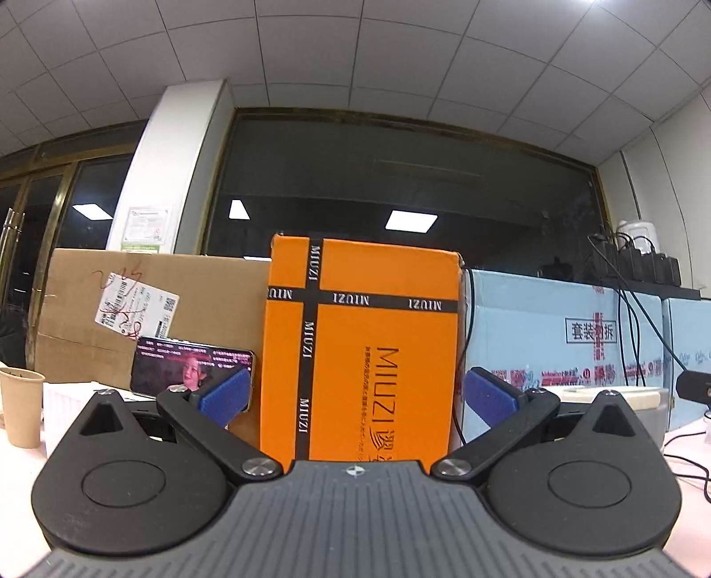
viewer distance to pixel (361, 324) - 0.33 m
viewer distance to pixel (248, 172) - 2.33 m
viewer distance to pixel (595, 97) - 1.63 m
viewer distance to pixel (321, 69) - 1.85 m
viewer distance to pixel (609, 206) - 2.35 m
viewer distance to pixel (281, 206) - 2.44 m
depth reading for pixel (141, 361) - 0.35 m
